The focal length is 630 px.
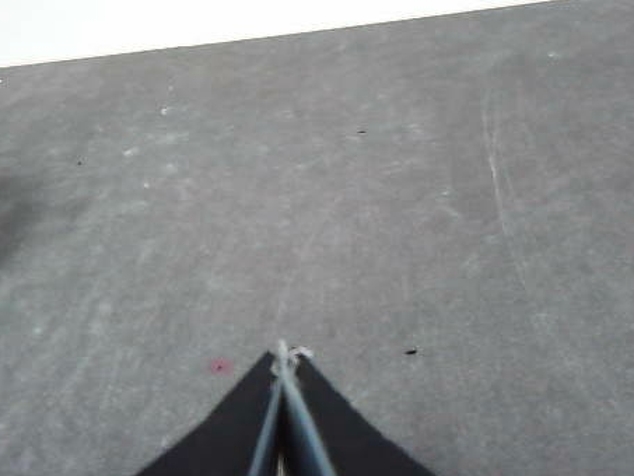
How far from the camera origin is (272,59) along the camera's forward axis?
654 mm

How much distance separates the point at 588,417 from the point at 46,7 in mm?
677

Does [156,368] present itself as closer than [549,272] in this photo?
Yes

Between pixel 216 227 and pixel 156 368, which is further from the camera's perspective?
pixel 216 227

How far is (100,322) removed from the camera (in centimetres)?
32.7

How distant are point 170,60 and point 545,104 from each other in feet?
1.296

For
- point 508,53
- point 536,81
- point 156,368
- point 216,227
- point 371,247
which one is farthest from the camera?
point 508,53

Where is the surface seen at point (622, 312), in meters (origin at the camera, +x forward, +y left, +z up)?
(0.300, -0.141, -0.035)

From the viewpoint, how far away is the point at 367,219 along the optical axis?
0.386m

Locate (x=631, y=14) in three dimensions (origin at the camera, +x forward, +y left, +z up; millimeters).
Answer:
(655, -316, 225)

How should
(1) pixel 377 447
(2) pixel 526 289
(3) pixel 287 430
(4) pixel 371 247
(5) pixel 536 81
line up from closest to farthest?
(1) pixel 377 447 < (3) pixel 287 430 < (2) pixel 526 289 < (4) pixel 371 247 < (5) pixel 536 81

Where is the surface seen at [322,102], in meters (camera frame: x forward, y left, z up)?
(0.546, -0.005, 0.117)

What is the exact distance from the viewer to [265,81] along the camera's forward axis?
600mm

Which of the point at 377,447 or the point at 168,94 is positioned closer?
the point at 377,447

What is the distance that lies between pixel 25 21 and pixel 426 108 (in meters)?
0.471

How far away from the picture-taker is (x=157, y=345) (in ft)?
1.013

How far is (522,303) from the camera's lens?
0.311m

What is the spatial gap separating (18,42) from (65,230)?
410 millimetres

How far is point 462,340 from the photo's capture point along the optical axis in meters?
0.294

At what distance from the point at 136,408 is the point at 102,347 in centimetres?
4.8

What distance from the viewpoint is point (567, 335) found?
291mm

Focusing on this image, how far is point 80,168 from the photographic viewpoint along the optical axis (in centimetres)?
48.2

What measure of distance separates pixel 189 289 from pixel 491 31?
1.527 feet
